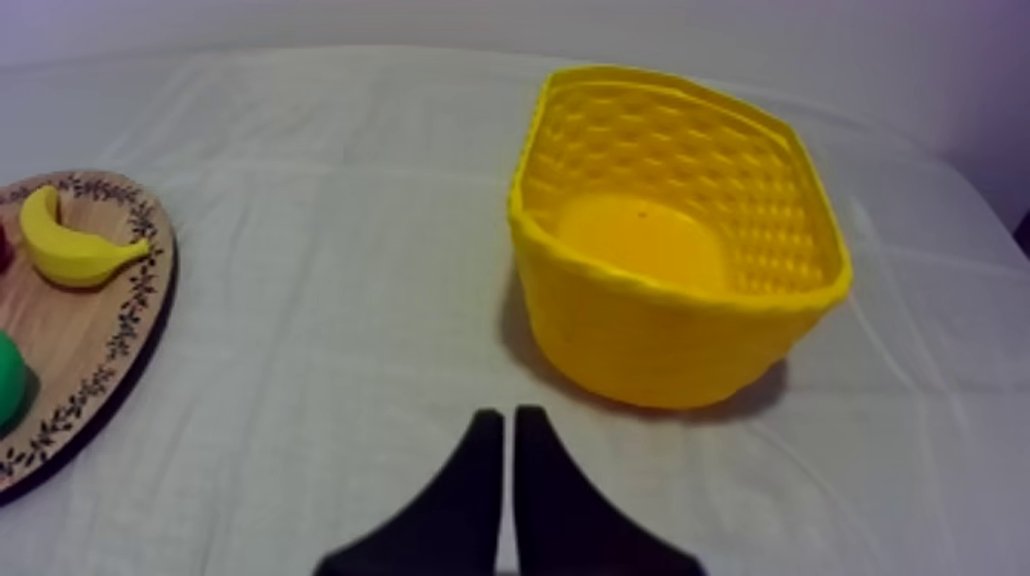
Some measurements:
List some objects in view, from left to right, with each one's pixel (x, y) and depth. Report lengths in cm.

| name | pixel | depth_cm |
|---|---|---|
| yellow toy banana | [65, 256] | 28.6 |
| round wooden tray | [83, 351] | 27.2 |
| yellow basket | [673, 238] | 42.9 |

